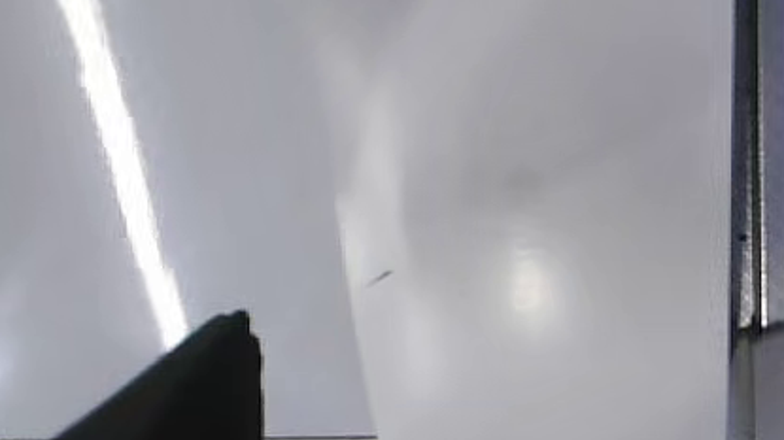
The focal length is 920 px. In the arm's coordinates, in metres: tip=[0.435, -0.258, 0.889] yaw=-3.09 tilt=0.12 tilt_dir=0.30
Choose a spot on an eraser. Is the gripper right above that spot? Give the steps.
Eraser: pixel (529, 135)
Where the gripper would land: (538, 270)
Offset right in the image: about -0.002 m
Offset up in the image: about 0.022 m
Image right, in the arm's axes = (cos(yaw), sin(yaw)) = (cos(-3.09), sin(-3.09)) = (-0.999, -0.052)
Image up, in the arm's axes = (-sin(yaw), cos(yaw)) = (0.052, -0.999)
Move = offset right * image right + offset up * image up = -0.002 * (-0.999, -0.052) + 0.022 * (0.052, -0.999) = (0.003, -0.022) m
New position = tip + move = (0.435, -0.258) + (0.003, -0.022) = (0.438, -0.280) m
Length of the move = sqrt(0.003^2 + (-0.022)^2) = 0.022 m
Lined up (within 0.02 m)? 0.022 >= 0.02, so no
